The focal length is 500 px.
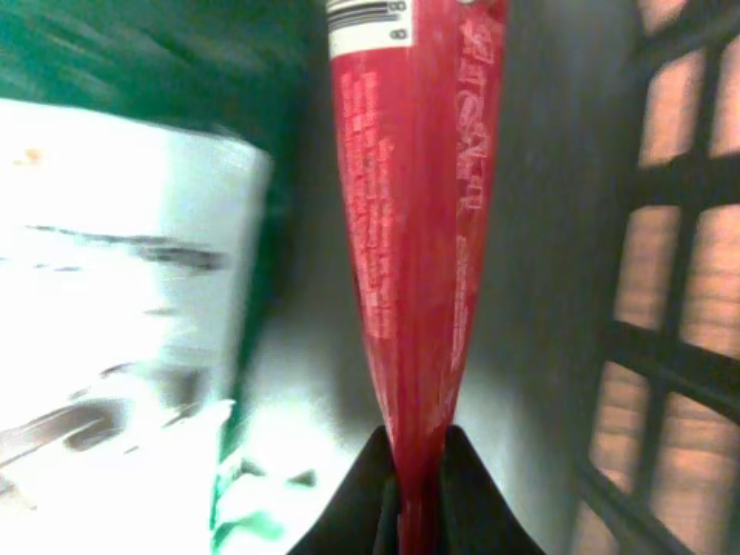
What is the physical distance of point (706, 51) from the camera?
0.096 metres

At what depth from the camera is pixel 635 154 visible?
0.374 feet

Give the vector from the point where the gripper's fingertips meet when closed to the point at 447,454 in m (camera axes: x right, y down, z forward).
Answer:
(0.006, -0.006, -0.015)

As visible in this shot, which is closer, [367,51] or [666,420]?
[367,51]

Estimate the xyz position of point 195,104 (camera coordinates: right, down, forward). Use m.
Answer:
(-0.038, -0.038, 0.113)

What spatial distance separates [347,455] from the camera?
13.1cm

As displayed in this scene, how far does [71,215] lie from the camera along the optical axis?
0.351 feet

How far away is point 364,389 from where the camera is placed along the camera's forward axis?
0.131 metres

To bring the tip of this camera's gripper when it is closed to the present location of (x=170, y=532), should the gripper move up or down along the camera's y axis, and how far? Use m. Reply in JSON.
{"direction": "down", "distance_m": 0.024}

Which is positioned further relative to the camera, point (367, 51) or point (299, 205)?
point (299, 205)

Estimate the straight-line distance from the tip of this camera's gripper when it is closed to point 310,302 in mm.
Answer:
48

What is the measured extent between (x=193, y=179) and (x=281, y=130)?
0.93 inches

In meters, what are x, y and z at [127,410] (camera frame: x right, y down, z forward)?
(-0.053, 0.029, 0.113)

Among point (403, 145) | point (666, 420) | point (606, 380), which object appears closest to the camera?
point (403, 145)

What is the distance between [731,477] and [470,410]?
60 millimetres

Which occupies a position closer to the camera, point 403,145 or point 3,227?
point 403,145

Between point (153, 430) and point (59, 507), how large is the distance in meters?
0.024

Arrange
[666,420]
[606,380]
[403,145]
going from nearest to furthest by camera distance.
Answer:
[403,145]
[666,420]
[606,380]

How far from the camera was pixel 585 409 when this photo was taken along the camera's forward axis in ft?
0.403

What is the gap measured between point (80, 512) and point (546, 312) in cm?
11.6

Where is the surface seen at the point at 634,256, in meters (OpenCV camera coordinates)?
(0.062, -0.005, 0.113)

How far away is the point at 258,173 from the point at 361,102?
0.152 feet

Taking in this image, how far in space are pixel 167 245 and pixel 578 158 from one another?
0.099m

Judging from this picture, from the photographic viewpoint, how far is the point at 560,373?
12.5 cm

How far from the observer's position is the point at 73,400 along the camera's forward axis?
0.110 metres

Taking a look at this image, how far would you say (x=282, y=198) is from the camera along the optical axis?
0.406 feet

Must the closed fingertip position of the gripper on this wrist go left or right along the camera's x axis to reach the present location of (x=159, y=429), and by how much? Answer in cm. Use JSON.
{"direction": "left", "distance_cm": 5.4}
